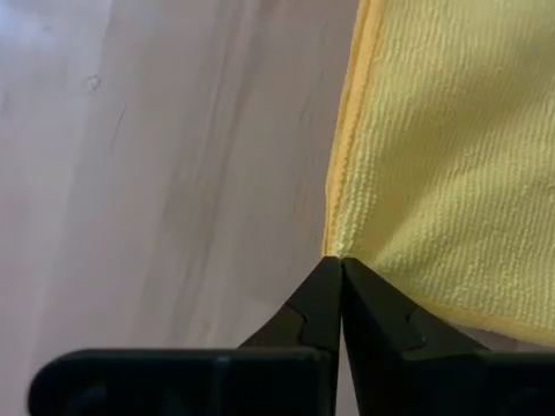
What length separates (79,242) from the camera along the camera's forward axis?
169mm

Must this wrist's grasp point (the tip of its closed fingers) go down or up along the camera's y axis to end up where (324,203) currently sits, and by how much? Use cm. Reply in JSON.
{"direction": "up", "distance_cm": 2.2}

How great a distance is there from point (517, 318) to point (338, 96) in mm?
97

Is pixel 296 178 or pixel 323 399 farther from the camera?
pixel 296 178

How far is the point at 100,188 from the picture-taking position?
0.166 meters

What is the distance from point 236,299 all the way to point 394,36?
111 mm

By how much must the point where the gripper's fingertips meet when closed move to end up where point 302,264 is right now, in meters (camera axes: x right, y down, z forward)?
(-0.011, 0.001, 0.036)

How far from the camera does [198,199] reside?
15.4 cm

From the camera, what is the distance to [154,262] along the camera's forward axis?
160 mm

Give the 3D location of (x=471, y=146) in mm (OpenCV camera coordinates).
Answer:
(62, -20, 115)

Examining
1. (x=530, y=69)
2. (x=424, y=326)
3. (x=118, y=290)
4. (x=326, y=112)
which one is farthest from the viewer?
(x=118, y=290)

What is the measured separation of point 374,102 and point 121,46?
11.1cm

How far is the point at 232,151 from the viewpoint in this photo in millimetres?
150

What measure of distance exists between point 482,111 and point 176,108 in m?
0.115

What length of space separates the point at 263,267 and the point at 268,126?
0.055 metres

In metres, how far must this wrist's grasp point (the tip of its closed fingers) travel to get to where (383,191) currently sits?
0.029

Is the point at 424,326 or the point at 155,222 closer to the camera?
the point at 424,326

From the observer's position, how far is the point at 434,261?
0.113 meters

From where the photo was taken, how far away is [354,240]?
0.113 metres

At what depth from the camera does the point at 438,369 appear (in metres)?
0.044

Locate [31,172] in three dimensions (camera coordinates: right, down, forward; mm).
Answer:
(-108, -15, 175)

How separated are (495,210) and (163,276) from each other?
0.128 m

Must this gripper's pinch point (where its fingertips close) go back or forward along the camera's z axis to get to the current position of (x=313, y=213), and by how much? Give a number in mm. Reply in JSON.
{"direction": "forward", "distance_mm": 34}

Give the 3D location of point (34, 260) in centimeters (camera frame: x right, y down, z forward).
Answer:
(-10.7, 2.3, 17.5)

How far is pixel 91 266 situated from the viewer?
168mm

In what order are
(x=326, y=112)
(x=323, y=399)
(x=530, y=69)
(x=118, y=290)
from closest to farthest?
(x=323, y=399) → (x=530, y=69) → (x=326, y=112) → (x=118, y=290)

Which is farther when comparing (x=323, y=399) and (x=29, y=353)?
(x=29, y=353)
